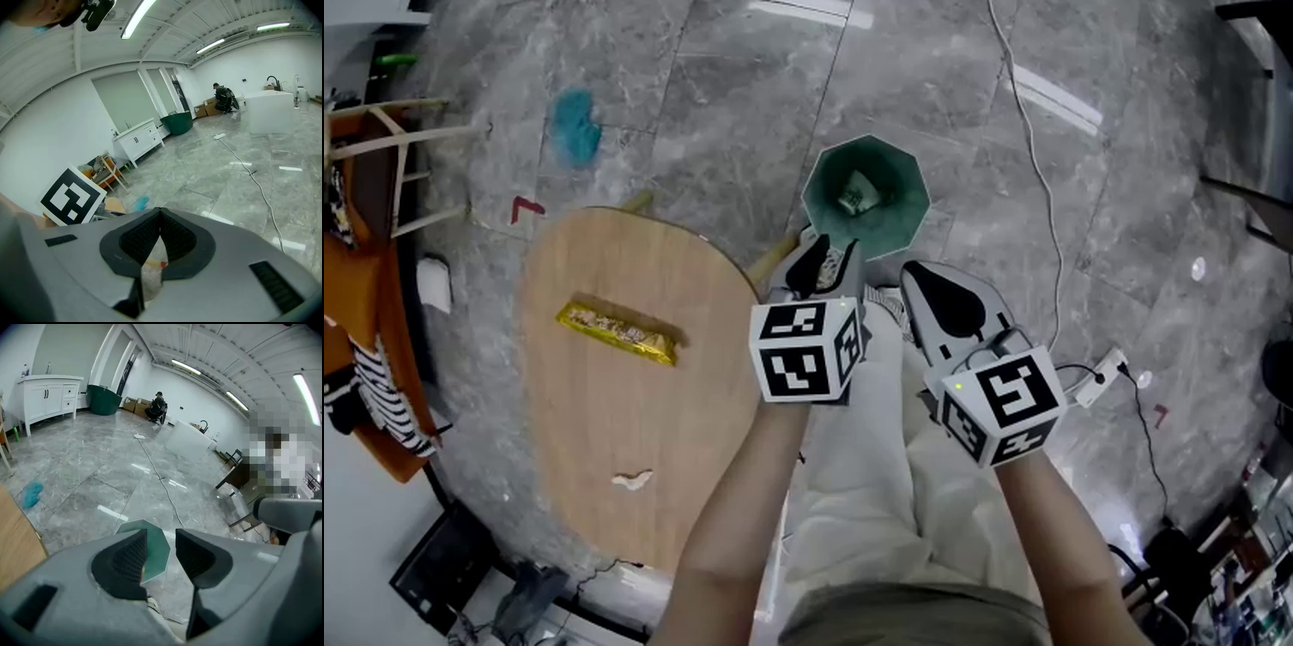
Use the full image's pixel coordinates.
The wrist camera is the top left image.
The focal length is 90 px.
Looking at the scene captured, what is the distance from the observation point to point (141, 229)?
0.236 feet

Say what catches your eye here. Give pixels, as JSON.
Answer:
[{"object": "clear plastic wrapper", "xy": [151, 267]}]

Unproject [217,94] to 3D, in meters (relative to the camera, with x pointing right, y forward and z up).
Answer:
(1.926, 2.538, 2.278)

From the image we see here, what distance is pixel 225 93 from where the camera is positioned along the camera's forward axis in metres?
2.355

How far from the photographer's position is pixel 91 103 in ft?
5.741

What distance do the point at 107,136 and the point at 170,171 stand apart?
1.755m

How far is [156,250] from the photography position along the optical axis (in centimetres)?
53.5

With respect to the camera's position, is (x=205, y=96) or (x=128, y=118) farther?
(x=205, y=96)

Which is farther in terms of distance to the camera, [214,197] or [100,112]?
[100,112]

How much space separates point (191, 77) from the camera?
3649mm

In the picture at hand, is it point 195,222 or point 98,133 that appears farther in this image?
point 98,133

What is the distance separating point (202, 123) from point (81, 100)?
11.283 ft

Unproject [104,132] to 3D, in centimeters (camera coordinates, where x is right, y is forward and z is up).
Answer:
(-135.3, 200.9, 68.4)

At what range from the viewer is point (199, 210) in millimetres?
681

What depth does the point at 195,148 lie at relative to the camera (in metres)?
1.622

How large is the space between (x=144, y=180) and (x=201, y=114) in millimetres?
3759

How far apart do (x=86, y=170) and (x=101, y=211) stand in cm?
203.8

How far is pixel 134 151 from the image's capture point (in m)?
2.033
